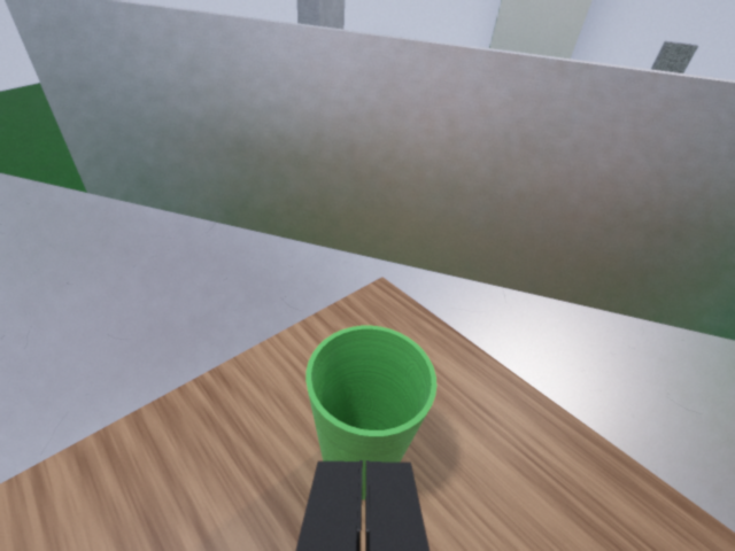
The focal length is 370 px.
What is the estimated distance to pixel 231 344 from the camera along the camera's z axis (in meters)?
0.365

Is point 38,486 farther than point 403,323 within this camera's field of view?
No

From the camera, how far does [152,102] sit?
2.381ft

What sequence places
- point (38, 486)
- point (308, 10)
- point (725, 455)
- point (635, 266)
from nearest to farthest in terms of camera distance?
point (38, 486) < point (725, 455) < point (635, 266) < point (308, 10)

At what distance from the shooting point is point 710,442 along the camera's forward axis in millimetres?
325

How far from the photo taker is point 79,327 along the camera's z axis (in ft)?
1.201

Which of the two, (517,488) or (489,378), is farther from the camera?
(489,378)

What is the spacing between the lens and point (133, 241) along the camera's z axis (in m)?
0.480

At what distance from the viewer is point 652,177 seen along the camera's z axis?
0.574 meters

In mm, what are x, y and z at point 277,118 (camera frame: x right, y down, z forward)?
(-164, -285, 678)

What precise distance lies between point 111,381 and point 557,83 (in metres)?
0.650

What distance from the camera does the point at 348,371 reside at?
0.854 ft

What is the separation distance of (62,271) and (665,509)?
2.020ft

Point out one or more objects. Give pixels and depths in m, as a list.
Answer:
- cup (369, 394): 0.278 m

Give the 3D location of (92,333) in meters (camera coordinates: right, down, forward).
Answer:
(-0.267, 0.056, 0.362)

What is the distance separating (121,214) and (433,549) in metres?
0.551

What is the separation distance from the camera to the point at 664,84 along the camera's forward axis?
50.3 cm

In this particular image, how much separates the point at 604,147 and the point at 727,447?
16.68 inches
